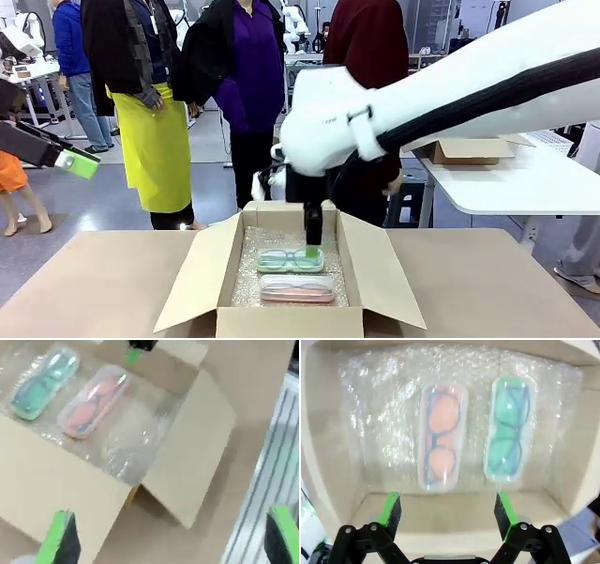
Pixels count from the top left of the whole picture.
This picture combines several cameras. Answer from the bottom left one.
how far is pixel column 90, row 415 from the pale pink case at column 94, row 401 in real life
I need it in centimetres.
3.2
how far is the mint green case at column 43, row 384 from pixel column 16, row 368 in real life
I need it in centimetres.
8.5
how far is pixel column 8, row 343 from pixel column 182, row 433 in real life
I need it in centimetres.
38.5
how far is pixel column 249, row 516 from pixel column 35, row 374 in real life
I need it in centimetres.
55.4
depth of pixel column 42, row 413
I need it in centimetres.
58.5
